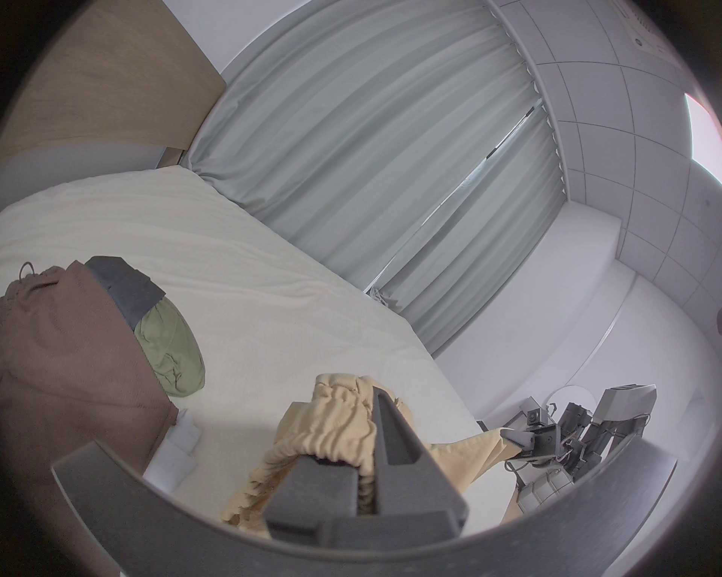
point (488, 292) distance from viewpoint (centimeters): 187.3
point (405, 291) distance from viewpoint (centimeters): 155.7
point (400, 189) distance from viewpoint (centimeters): 112.8
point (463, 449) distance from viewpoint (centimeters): 17.1
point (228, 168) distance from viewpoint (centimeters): 78.6
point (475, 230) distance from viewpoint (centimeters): 141.9
